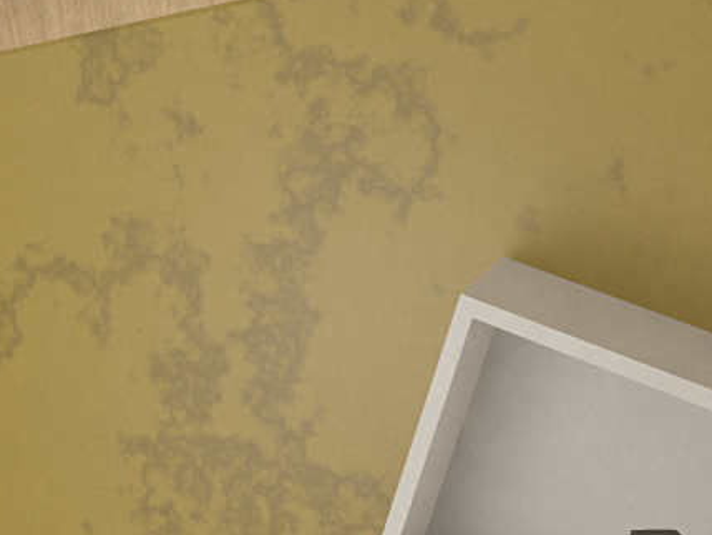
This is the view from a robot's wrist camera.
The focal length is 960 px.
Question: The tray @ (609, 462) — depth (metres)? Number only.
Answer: 0.27

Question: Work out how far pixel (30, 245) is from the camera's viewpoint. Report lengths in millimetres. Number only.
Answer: 330

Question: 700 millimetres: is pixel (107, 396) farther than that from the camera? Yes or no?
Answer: no

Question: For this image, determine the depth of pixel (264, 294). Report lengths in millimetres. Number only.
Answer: 301

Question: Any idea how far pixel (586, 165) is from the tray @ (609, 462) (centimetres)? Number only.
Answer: 8

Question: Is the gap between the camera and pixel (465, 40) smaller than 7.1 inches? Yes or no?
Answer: no

